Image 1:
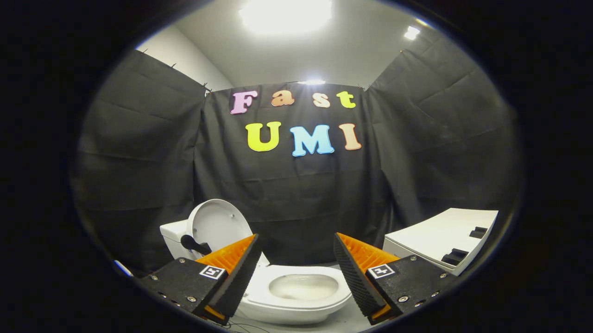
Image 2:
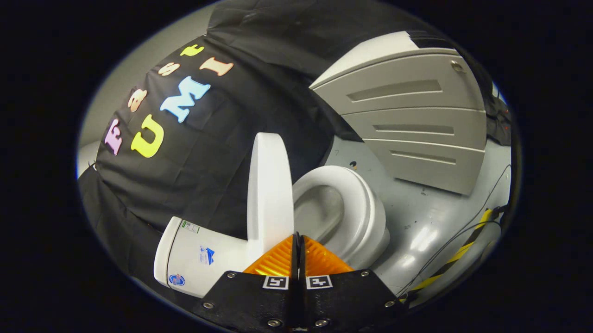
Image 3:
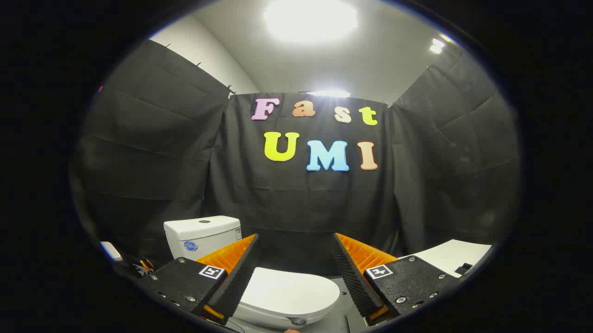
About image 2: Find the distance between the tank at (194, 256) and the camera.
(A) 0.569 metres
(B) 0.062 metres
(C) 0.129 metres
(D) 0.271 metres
D
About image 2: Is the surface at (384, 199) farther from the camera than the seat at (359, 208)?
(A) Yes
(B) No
A
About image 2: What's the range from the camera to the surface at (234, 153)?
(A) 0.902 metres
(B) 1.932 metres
A
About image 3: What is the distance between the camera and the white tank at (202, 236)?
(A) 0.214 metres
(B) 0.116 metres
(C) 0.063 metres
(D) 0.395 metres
D
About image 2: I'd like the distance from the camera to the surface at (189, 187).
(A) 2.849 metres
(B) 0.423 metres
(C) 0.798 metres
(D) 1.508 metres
C
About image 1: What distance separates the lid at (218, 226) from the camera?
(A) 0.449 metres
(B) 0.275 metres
A
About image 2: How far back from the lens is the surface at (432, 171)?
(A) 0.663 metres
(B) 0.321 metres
B
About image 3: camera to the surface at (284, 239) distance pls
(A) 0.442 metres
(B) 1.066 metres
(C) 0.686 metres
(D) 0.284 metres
B
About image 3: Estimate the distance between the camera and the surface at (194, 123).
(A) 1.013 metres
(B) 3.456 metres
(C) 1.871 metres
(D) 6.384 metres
A
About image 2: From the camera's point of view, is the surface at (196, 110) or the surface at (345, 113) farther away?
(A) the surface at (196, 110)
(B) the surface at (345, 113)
A
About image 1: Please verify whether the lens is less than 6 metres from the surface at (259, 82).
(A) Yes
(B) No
A
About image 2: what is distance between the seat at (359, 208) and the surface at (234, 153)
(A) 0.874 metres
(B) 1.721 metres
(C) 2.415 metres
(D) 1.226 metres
A
